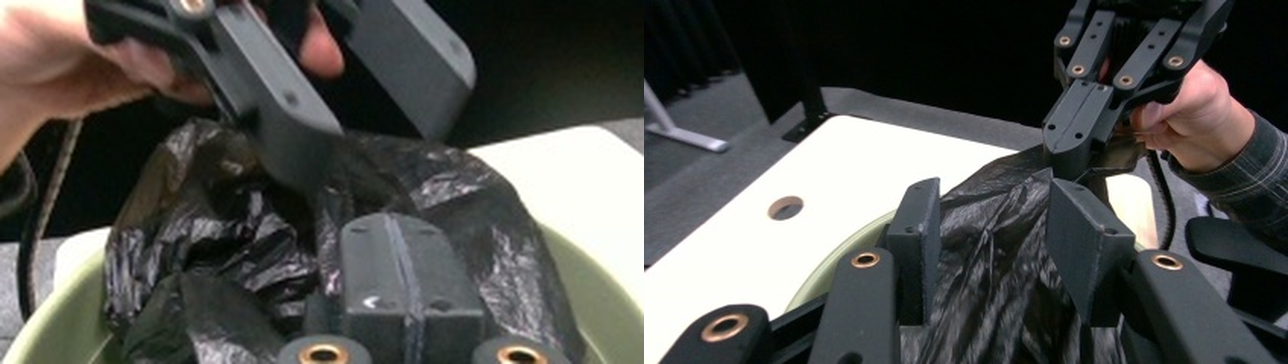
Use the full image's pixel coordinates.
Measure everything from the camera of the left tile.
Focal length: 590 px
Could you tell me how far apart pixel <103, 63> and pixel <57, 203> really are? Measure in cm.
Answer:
Approximately 119.8 cm.
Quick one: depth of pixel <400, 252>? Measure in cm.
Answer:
Approximately 9.5 cm.
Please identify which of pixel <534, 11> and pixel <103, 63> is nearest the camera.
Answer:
Pixel <103, 63>.
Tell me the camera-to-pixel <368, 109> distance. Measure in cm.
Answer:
Approximately 133.3 cm.
